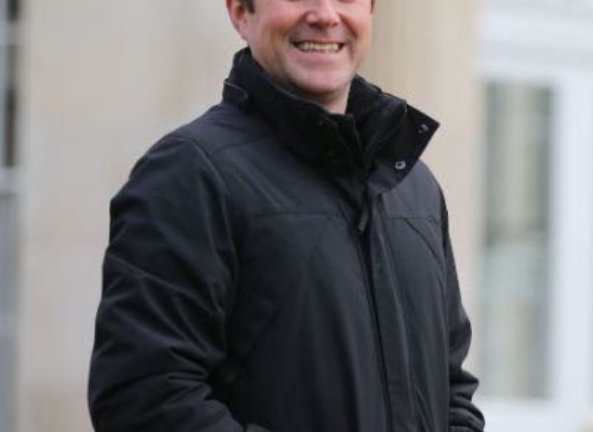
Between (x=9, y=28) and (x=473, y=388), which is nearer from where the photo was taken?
(x=473, y=388)

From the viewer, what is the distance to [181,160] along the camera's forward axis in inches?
217

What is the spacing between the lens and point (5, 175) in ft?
45.3

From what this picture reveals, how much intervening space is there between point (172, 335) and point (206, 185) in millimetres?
272

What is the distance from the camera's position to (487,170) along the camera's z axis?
13958 millimetres

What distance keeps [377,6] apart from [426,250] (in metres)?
6.70

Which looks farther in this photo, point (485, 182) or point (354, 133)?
point (485, 182)

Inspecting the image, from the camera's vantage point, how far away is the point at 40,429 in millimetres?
13063

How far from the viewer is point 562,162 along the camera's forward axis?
554 inches

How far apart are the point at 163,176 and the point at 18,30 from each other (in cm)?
840

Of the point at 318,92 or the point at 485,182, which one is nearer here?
the point at 318,92

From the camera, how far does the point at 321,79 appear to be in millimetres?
5760

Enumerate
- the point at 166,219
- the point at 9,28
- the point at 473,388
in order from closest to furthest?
the point at 166,219
the point at 473,388
the point at 9,28

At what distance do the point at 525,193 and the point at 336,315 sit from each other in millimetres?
8518

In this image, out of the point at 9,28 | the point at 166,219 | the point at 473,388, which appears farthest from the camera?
the point at 9,28

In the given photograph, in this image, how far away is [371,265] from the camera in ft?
18.7

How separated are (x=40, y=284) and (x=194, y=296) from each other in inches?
307

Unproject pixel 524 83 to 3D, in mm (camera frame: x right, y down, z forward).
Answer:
(888, -516, 13939)

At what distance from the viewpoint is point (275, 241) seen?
218 inches

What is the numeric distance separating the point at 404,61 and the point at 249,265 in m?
7.05

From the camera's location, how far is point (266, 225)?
5535 mm

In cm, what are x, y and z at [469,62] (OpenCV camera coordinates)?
(63, -56, 1297)

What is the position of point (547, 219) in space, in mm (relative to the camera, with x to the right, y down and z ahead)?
(990, 15, 14075)
